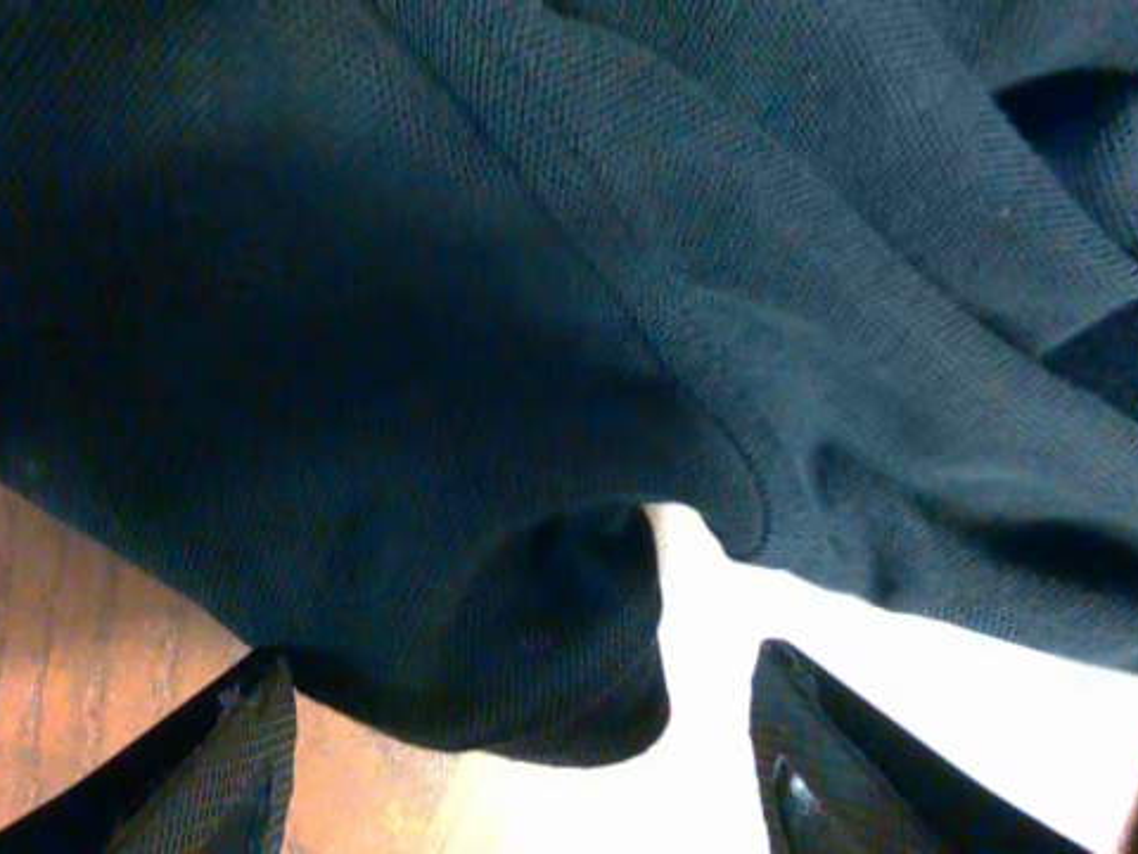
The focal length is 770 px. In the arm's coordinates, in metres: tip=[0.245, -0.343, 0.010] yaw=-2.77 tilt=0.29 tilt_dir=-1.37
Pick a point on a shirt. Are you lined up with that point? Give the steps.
Shirt: pixel (480, 285)
Going straight down, the gripper lands at: (512, 673)
Gap right in the image ≈ -0.004 m
Gap up in the image ≈ 0.051 m
Image right, in the arm's axes = (cos(yaw), sin(yaw)) = (cos(-2.77), sin(-2.77)) = (-0.932, -0.363)
Image up, in the arm's axes = (-sin(yaw), cos(yaw)) = (0.363, -0.932)
Move = gap right × image right + gap up × image up = -0.004 × (-0.932, -0.363) + 0.051 × (0.363, -0.932) = (0.022, -0.046) m
New position = tip + move = (0.245, -0.343) + (0.022, -0.046) = (0.267, -0.389) m
Distance to move = √(0.022² + (-0.046)²) = 0.051 m
Lined up (within 0.02 m)? 0.051 ≥ 0.02, so no
